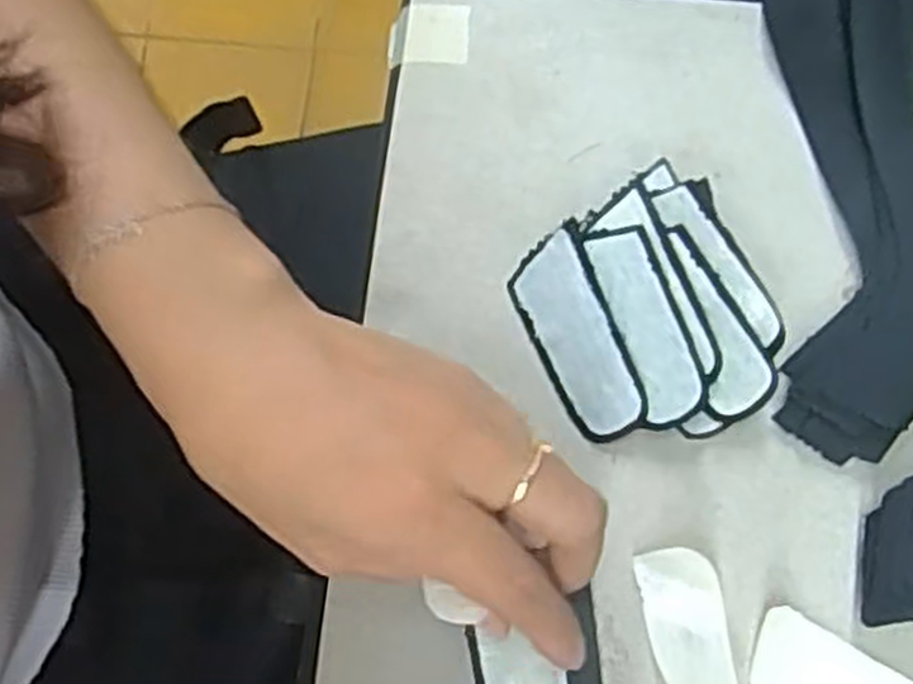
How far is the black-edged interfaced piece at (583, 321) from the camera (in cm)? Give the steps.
Edges: (535, 247), (621, 438)
True size ≈ 7.3 cm
Size in the image = √((621 − 535)² + (438 − 247)²) = 209 px
Focal length ≈ 1010 px
Depth = focal length × true size / size in the image = 1010 × 7.3 / 209 = 35.3 cm
